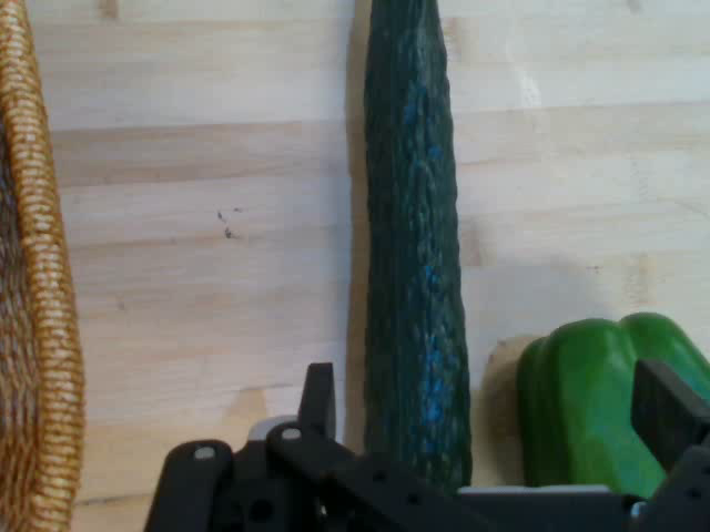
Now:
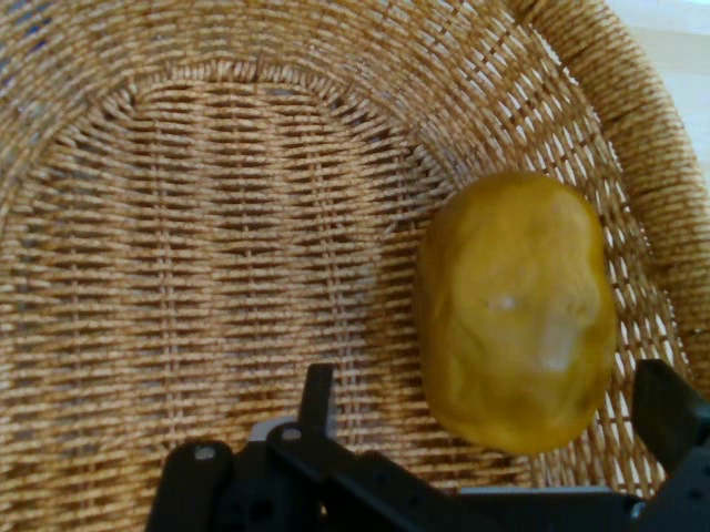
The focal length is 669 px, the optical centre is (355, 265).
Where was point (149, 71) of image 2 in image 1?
out of view
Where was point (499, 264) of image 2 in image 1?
out of view
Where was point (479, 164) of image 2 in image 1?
out of view
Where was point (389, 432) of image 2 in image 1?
out of view
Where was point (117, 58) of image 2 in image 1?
out of view
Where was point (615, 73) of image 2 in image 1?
out of view
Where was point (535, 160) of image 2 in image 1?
out of view
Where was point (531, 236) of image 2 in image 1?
out of view
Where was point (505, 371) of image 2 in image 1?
out of view
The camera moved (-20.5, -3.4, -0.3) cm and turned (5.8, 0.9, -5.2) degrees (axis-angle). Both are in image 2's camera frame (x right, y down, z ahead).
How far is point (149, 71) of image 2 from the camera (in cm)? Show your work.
Same point in image 1: out of view, so can't triangulate
Depth ≈ 25.5 cm
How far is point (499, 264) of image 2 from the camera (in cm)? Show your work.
Same point in image 1: out of view, so can't triangulate
Depth ≈ 20.2 cm
